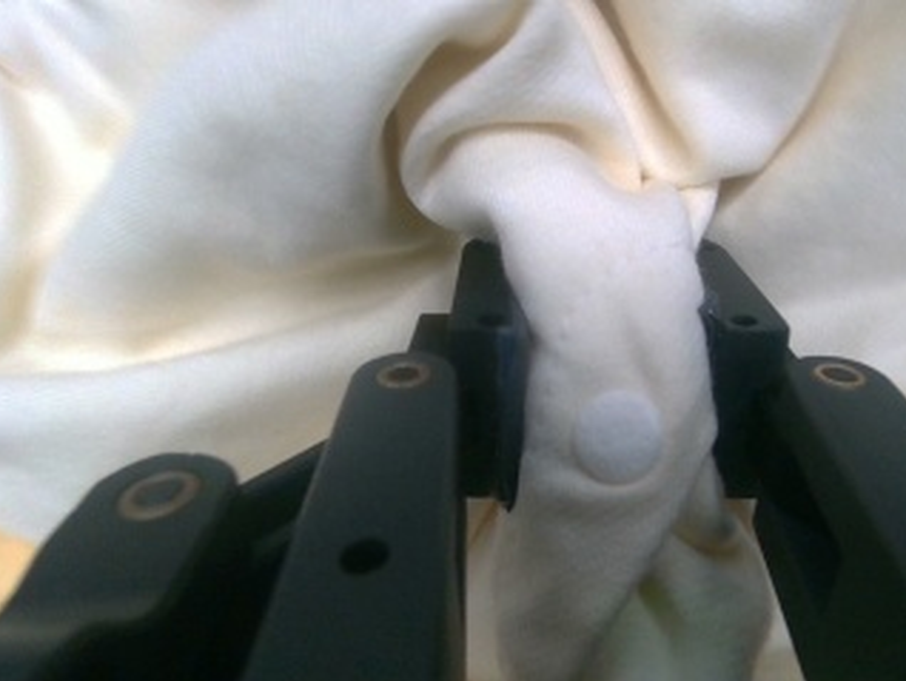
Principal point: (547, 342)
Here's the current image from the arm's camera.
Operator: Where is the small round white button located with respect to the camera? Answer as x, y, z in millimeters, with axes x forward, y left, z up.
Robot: [80, -9, -12]
